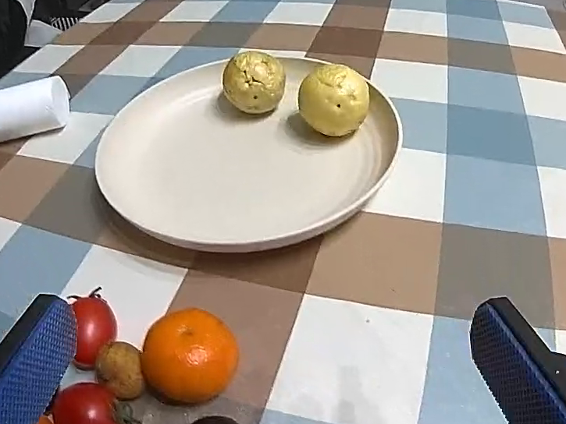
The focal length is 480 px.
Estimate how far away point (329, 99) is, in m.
0.311
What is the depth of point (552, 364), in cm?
7.5
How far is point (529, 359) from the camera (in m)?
0.079
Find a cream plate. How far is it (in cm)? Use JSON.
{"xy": [220, 177], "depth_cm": 32.0}
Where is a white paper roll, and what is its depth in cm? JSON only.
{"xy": [1, 114], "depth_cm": 36.1}
